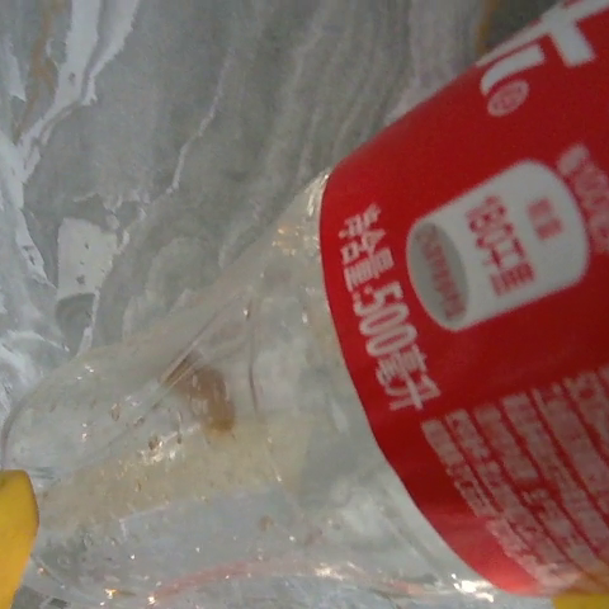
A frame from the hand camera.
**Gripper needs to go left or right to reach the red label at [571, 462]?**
Hmm, right.

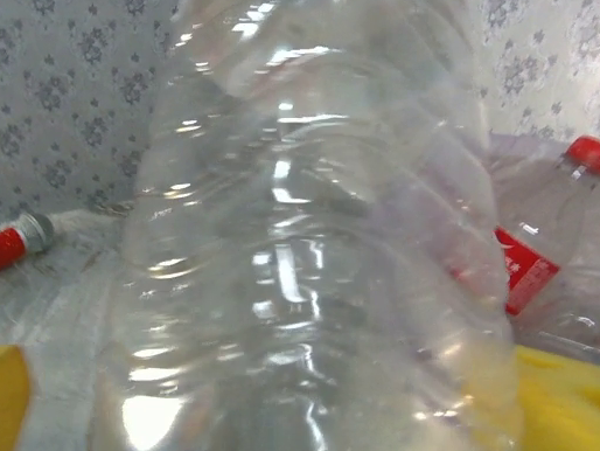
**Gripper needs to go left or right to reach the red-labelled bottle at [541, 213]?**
Hmm, right.

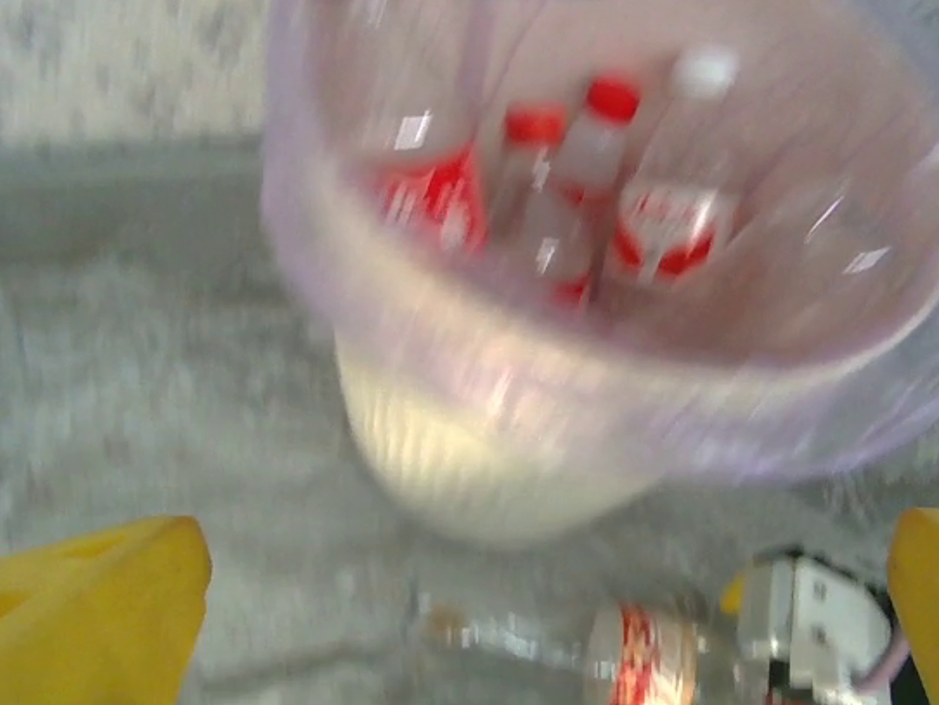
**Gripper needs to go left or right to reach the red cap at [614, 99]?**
Hmm, right.

